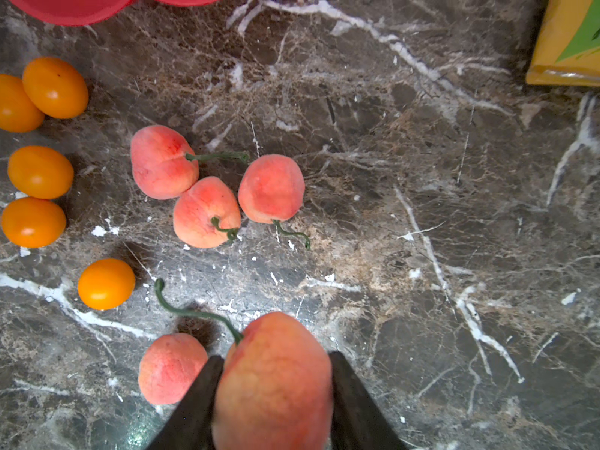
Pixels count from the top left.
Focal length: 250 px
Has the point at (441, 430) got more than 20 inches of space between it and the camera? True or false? false
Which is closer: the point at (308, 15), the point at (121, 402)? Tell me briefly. The point at (308, 15) is nearer the lens.
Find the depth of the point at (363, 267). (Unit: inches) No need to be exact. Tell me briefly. Somewhere near 8 inches.
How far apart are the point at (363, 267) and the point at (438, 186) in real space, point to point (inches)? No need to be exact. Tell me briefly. Just about 3 inches.
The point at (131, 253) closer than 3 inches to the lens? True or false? false
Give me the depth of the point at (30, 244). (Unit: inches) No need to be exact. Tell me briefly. Approximately 6 inches.
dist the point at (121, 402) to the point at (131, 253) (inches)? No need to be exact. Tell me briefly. I'd say 5 inches.
